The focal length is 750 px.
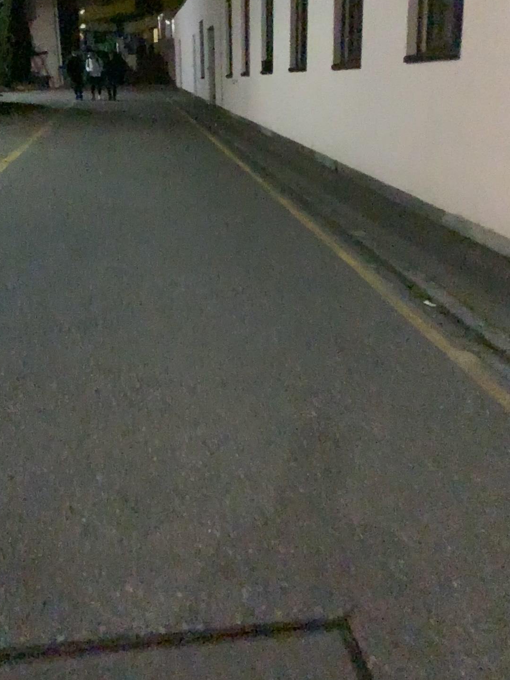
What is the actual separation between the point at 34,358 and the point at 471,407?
6.61 ft

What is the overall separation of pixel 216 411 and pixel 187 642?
131 cm

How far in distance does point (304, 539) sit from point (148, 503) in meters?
0.53

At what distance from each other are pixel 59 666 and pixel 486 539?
129 cm

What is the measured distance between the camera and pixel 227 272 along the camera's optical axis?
498 centimetres

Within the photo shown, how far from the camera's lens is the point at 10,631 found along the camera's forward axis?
76.2 inches

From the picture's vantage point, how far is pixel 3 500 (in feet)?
8.12

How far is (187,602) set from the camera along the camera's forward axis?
2054 millimetres

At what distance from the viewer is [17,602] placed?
6.66ft

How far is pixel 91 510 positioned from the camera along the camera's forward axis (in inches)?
96.0

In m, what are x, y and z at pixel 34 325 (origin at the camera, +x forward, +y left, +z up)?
(4.00, 1.18, 0.08)

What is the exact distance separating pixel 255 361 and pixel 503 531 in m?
1.55

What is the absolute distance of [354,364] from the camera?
3.64 metres

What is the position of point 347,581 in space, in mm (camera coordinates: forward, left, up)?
(2156, -257, -673)

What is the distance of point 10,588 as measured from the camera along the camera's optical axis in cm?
208

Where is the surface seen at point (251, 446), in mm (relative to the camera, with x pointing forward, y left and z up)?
(2872, 13, -402)

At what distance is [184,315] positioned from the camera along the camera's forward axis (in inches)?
166

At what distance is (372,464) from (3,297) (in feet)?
8.60
